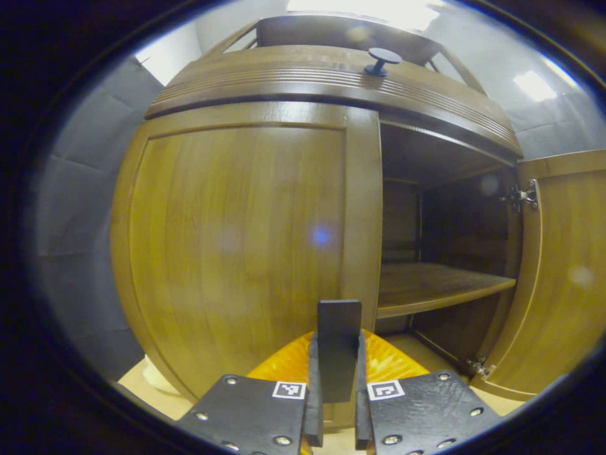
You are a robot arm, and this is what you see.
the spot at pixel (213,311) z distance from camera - 170 mm
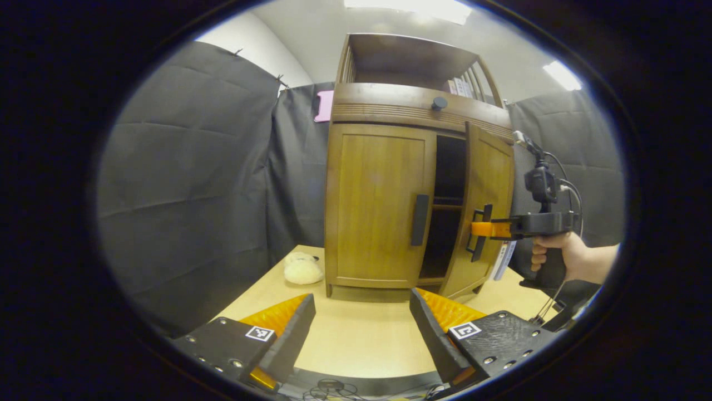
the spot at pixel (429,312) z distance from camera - 98 mm
